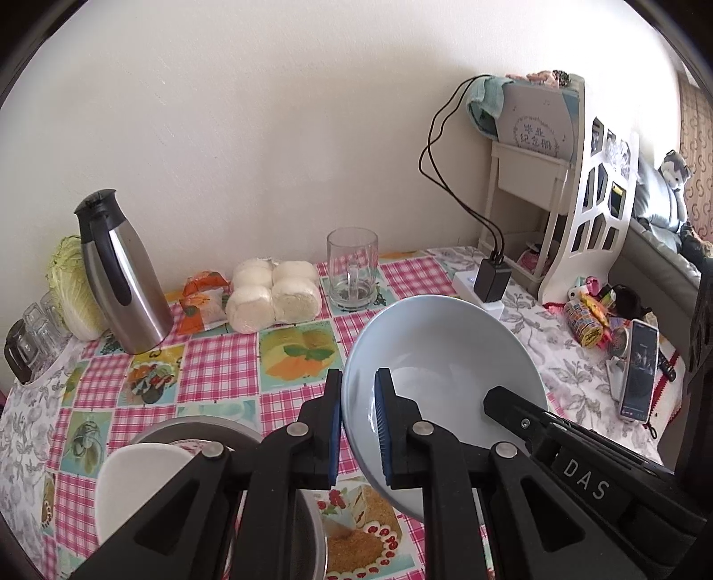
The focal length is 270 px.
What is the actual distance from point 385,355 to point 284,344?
0.868 feet

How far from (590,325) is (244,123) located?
72.7 cm

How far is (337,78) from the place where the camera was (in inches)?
15.09

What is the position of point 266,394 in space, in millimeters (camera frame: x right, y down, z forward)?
(-113, 111, 320)

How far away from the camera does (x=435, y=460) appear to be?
0.06m

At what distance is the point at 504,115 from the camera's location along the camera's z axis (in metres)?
0.41

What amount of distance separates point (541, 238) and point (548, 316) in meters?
0.47

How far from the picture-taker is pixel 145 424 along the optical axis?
0.856ft

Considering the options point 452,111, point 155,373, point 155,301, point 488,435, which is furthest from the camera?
point 452,111

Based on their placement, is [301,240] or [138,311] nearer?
[138,311]

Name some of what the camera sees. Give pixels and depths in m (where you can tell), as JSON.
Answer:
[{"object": "steel jug", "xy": [120, 277], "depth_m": 0.261}, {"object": "grey round plate", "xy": [191, 426], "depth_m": 0.214}, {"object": "glass mug", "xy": [352, 272]}, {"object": "pale blue bowl", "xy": [445, 353], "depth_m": 0.159}, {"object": "white strip", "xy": [467, 286], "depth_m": 0.452}, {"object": "stand", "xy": [616, 378]}]

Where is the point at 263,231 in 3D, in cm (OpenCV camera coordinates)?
(-19.0, -15.5, 53.0)

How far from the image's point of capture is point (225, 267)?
54.6 centimetres

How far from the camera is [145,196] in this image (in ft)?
1.29

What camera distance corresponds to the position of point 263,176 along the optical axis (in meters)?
0.46

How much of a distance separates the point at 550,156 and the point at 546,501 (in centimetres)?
59.5

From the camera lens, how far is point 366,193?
1.797 ft

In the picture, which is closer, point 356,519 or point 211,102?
point 356,519
